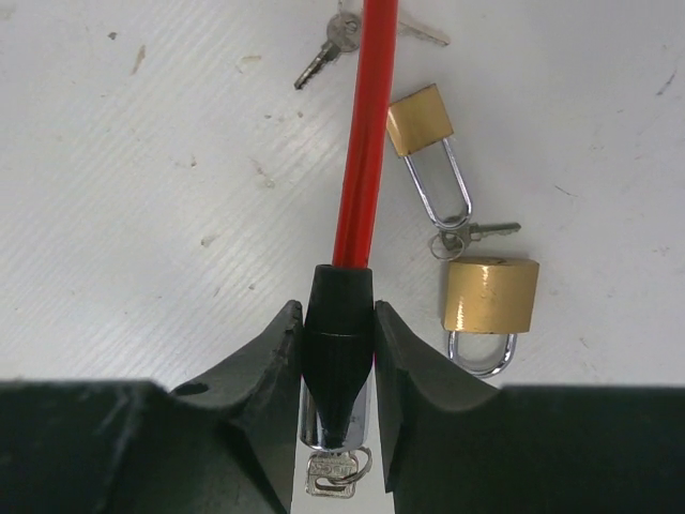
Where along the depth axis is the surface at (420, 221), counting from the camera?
22.6 cm.
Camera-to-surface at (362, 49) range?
14.3 cm.
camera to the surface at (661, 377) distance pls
24.6 cm.
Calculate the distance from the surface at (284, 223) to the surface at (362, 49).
10.8 cm.
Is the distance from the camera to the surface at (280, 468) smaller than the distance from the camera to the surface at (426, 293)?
Yes.
